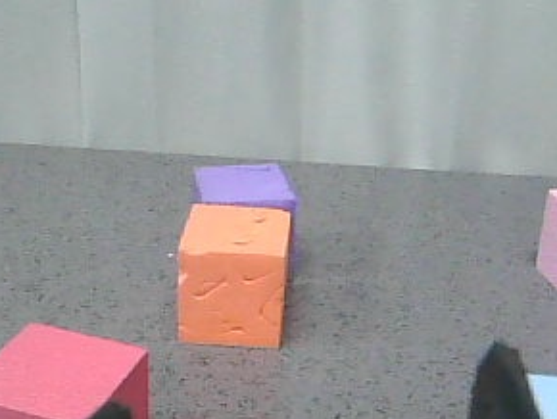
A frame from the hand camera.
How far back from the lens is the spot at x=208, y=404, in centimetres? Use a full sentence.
Along the camera's viewing axis, the spot at x=208, y=404 is 50 cm out.
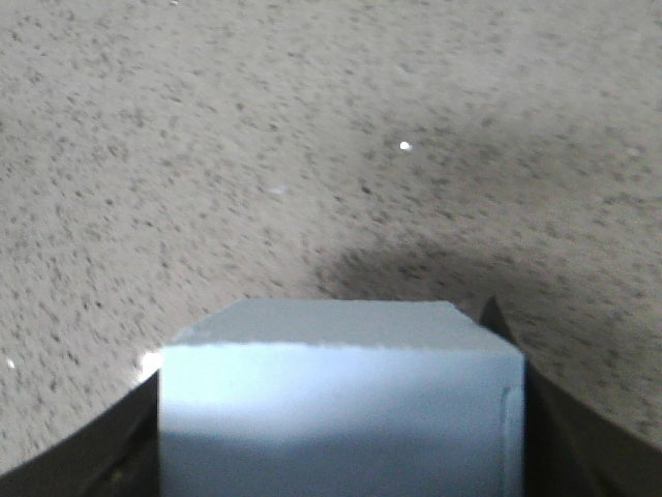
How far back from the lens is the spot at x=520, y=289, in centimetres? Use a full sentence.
Along the camera's viewing axis, the spot at x=520, y=289 is 19 cm out.
